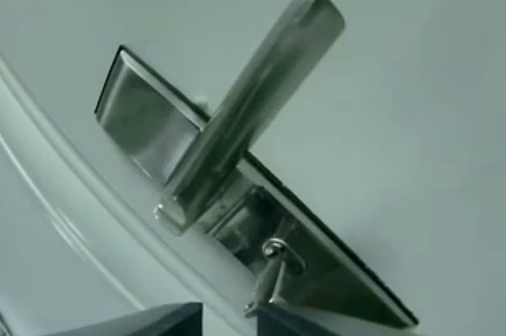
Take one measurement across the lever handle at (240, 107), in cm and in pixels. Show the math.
Actual size ≈ 1.9 cm
Edges: (226, 96), (265, 125)
Size in the image = √((265 - 226)² + (125 - 96)²) = 49 px
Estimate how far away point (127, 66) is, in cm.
16.5
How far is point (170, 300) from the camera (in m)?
0.250
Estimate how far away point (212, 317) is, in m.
0.243
